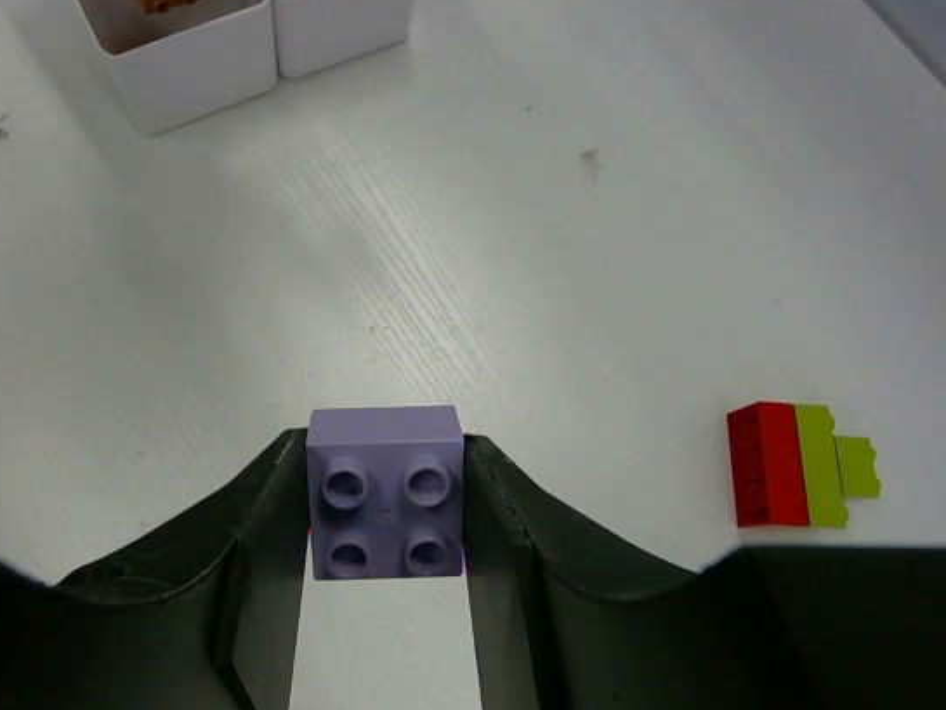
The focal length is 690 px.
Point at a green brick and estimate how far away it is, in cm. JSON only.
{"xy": [828, 511], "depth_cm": 33.8}
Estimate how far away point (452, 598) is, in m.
0.34
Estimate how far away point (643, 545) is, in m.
0.36
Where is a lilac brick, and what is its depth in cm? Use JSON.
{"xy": [384, 467], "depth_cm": 13.2}
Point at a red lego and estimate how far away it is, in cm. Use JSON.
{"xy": [766, 467], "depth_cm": 34.3}
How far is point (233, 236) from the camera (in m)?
0.39
